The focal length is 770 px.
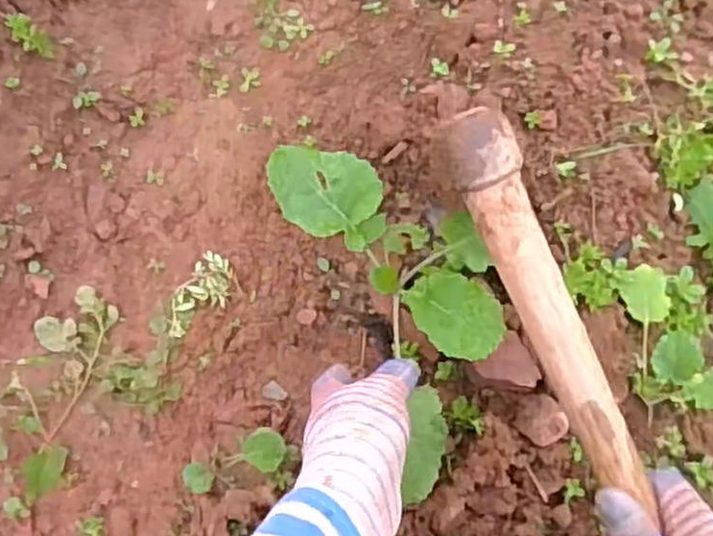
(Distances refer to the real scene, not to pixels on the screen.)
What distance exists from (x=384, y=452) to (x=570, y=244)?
26.9 cm

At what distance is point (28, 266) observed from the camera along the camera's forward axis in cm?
69.5

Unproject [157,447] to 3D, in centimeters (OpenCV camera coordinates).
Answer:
(-16.8, 15.1, 65.0)

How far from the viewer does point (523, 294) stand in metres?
0.41

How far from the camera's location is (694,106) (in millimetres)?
659

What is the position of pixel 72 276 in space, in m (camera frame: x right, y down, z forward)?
(-0.262, 0.007, 0.706)

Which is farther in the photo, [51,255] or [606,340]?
[51,255]

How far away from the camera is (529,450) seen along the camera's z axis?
57.0 cm

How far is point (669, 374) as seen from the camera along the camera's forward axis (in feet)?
1.76

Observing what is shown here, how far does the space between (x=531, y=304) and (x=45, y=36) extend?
1.840ft

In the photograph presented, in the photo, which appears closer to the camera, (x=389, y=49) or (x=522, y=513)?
(x=522, y=513)

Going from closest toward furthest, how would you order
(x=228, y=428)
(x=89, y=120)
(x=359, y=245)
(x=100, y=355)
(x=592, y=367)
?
1. (x=592, y=367)
2. (x=359, y=245)
3. (x=228, y=428)
4. (x=100, y=355)
5. (x=89, y=120)

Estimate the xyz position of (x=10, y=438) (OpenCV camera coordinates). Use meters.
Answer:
(-0.291, 0.143, 0.644)

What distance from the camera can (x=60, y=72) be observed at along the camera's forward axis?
73.9cm

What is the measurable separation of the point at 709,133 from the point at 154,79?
20.75 inches

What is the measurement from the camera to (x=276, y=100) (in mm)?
775

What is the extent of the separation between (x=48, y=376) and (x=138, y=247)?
14.3 cm

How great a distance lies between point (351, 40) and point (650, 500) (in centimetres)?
51.9

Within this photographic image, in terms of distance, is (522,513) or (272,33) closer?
(522,513)

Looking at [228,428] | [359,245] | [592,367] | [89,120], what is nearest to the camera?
[592,367]

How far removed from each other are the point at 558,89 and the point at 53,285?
0.47m

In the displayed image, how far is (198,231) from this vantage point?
28.89 inches

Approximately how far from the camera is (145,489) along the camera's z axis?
626 mm
